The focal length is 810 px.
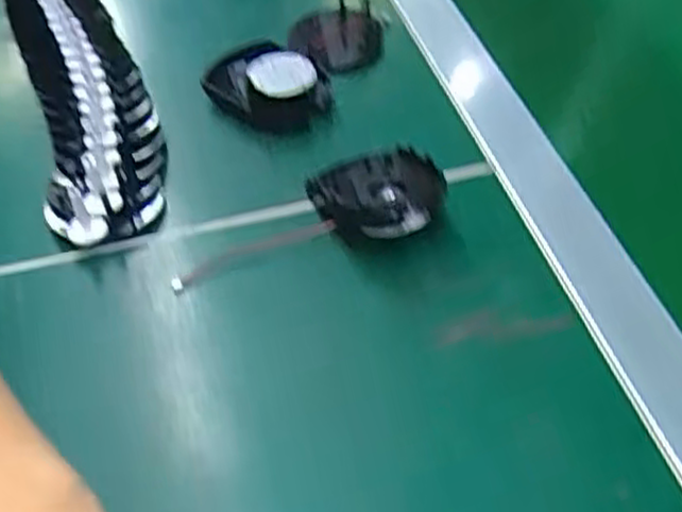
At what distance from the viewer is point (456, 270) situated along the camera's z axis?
397 mm

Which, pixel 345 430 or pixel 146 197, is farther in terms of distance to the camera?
pixel 146 197

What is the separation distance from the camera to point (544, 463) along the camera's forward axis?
1.214 ft

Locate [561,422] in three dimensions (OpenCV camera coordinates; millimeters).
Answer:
(102, 77, 372)

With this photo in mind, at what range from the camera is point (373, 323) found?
38.7 centimetres

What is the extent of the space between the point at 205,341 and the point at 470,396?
0.13 meters

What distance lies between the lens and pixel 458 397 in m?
0.38

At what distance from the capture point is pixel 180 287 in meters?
0.40

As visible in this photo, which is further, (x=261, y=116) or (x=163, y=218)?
(x=261, y=116)

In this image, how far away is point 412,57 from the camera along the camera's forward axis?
20.91 inches

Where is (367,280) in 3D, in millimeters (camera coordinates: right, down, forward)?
(13, 13, 396)

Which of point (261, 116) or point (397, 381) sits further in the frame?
point (261, 116)

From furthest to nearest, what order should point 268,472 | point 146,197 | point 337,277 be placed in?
1. point 146,197
2. point 337,277
3. point 268,472

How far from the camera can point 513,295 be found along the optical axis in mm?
385

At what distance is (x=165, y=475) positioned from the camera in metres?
0.35

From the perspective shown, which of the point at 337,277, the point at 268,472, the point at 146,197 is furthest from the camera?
the point at 146,197

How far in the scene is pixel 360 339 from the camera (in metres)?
0.38

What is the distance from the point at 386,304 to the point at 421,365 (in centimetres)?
3.5

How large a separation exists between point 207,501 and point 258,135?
230 millimetres

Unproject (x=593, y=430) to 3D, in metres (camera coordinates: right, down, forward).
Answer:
(0.115, 0.080, 0.368)

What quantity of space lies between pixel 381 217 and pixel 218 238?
0.289 feet

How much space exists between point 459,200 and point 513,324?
0.248 feet
